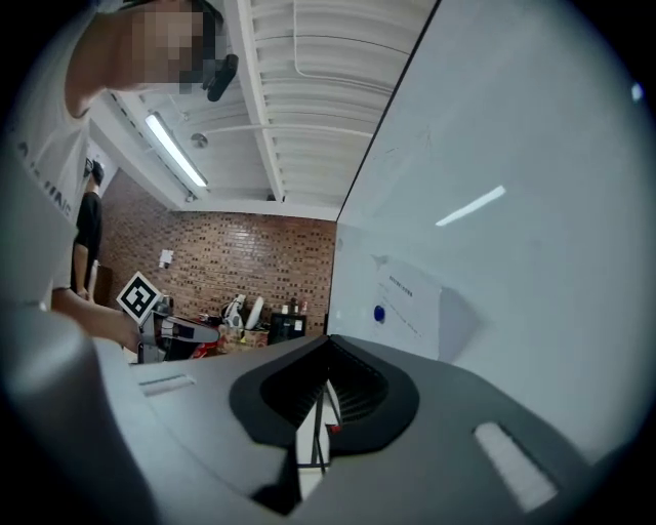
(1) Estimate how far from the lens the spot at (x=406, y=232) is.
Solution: approx. 232 millimetres
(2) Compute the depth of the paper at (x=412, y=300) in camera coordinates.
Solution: approx. 195 millimetres
